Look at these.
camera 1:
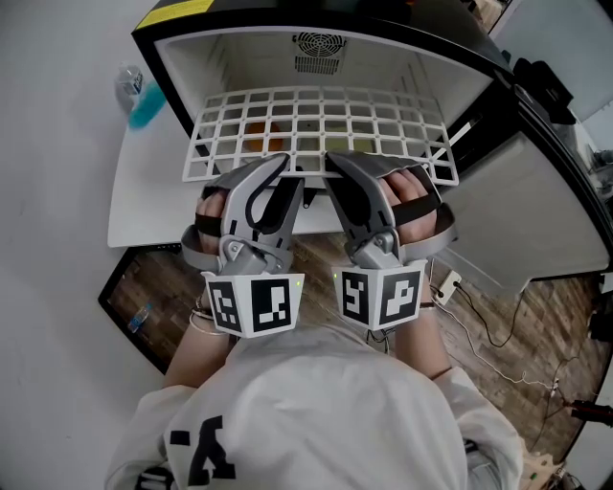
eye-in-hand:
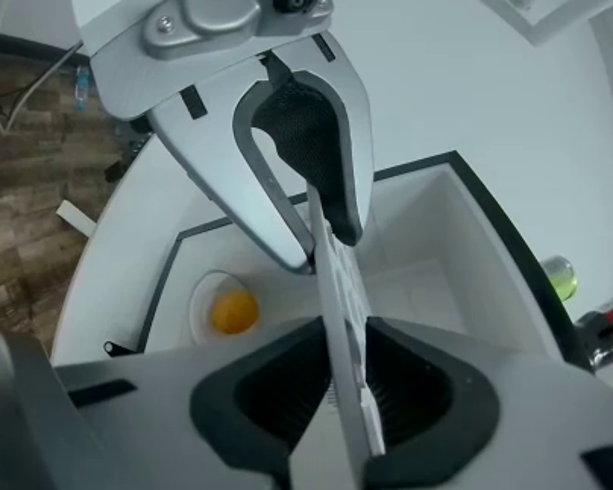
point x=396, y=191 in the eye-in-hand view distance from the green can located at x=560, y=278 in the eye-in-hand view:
25.5 centimetres
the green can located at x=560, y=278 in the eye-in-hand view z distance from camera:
19.0 centimetres
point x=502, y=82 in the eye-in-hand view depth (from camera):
53.4 centimetres
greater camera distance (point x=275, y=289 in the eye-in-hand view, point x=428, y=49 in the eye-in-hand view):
Point x=428, y=49 in the eye-in-hand view
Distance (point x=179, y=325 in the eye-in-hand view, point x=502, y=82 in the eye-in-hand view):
118.7 centimetres
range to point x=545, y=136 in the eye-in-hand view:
54.8 centimetres
